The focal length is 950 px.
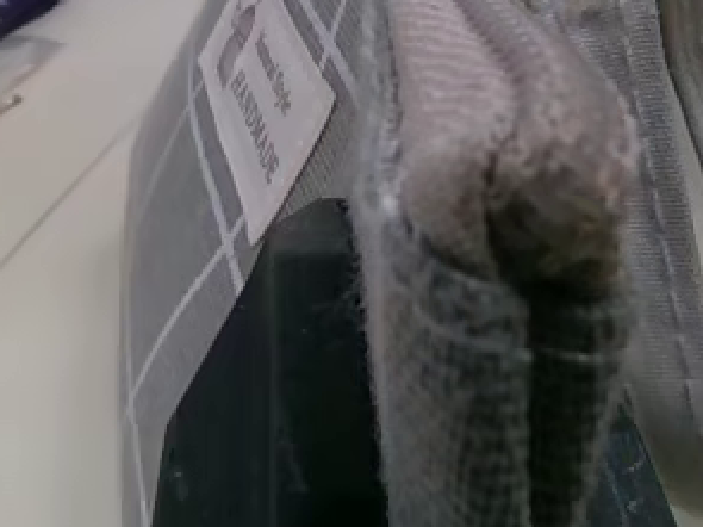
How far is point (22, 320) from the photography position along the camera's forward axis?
260mm

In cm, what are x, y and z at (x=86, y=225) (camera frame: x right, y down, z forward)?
(-8.2, -1.2, 28.6)

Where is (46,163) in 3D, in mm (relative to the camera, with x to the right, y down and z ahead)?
(-114, -37, 342)

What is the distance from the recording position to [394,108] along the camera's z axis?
0.061 m

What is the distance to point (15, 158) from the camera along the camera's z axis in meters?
0.359

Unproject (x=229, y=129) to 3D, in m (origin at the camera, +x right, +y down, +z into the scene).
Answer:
(-0.020, -0.022, 0.149)

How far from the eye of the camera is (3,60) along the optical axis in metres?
0.456

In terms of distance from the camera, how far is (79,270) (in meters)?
0.266

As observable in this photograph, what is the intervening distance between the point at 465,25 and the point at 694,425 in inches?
2.46

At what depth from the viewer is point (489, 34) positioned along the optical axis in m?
0.063

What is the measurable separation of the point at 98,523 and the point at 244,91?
0.295ft

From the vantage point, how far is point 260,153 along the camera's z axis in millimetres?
137

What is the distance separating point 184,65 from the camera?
18.4cm

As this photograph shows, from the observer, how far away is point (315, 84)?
12.7cm
